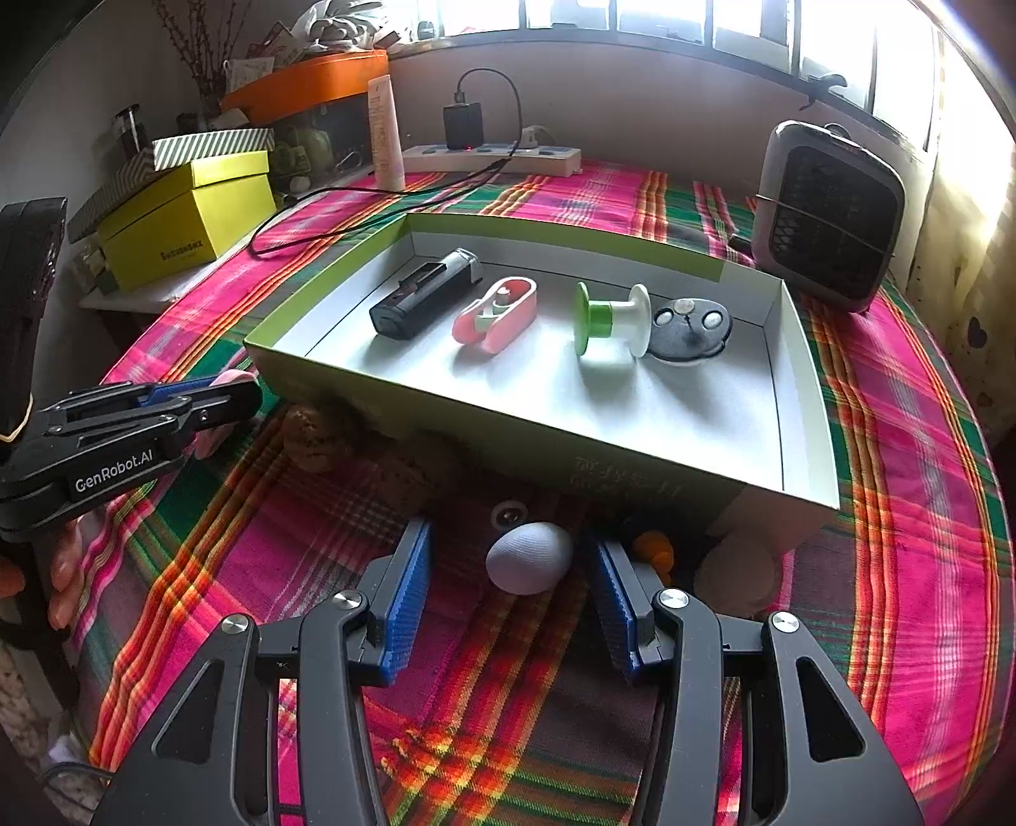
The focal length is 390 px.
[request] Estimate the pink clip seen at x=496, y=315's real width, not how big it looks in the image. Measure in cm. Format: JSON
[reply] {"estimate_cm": 2.6}
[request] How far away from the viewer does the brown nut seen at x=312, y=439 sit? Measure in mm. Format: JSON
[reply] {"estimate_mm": 128}
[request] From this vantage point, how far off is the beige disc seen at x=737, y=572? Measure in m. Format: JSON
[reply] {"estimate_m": 0.096}
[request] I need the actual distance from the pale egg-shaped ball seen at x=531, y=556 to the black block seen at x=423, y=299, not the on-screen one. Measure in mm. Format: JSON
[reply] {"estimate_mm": 136}
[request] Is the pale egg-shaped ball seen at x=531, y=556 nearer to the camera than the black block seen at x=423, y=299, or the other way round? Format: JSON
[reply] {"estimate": "pale egg-shaped ball"}
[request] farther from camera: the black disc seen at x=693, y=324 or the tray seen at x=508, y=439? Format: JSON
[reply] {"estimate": "black disc"}
